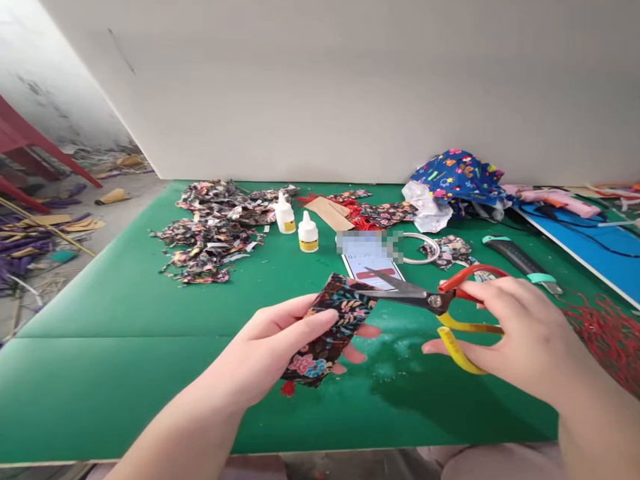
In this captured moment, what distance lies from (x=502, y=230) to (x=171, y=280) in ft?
1.900

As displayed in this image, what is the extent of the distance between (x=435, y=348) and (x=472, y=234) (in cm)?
35.4

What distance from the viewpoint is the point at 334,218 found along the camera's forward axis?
1.484 ft

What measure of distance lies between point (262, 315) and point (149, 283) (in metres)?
0.267

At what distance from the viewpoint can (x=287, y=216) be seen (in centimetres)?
39.7

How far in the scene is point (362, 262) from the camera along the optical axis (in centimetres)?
35.9

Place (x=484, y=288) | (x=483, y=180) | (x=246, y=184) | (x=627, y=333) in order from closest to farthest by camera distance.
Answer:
1. (x=484, y=288)
2. (x=627, y=333)
3. (x=483, y=180)
4. (x=246, y=184)

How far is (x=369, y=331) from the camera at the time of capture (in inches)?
6.57

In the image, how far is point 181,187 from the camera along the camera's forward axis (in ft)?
1.785

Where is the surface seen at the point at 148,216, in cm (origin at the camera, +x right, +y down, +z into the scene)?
(-31.0, -5.5, 47.0)

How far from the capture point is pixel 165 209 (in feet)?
1.589

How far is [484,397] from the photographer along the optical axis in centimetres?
21.2

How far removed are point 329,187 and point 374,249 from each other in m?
0.257

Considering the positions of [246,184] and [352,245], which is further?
[246,184]

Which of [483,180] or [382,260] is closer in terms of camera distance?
[382,260]

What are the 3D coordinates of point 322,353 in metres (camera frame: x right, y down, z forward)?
(0.002, 0.109, 0.164)

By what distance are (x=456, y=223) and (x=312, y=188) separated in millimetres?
323

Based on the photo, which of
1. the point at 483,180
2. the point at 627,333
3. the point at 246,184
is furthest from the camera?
the point at 246,184

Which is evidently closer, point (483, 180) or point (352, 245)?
point (352, 245)

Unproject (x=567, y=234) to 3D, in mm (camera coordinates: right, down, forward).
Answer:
(451, -15, 388)

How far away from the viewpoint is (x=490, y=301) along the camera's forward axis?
0.498 feet

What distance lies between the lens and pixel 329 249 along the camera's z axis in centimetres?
39.0

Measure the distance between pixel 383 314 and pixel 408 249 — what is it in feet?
0.506
